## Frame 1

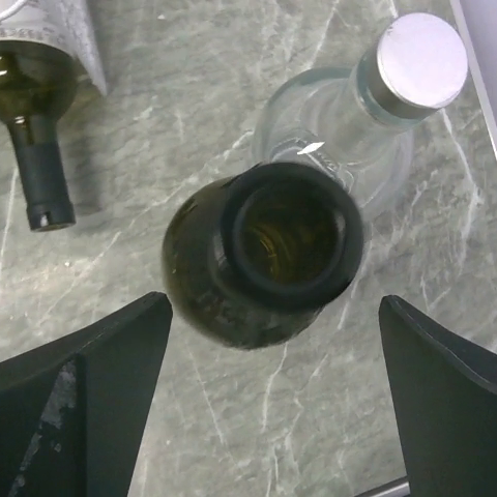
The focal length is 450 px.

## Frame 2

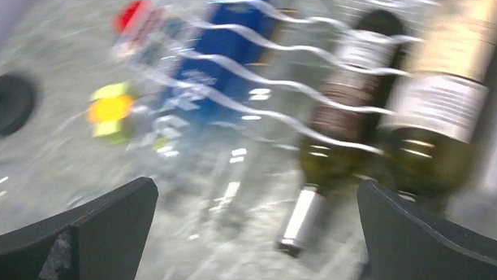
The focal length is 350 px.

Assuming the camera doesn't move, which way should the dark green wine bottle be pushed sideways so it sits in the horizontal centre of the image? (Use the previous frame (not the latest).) right
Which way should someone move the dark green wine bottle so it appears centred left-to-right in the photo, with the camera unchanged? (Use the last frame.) left
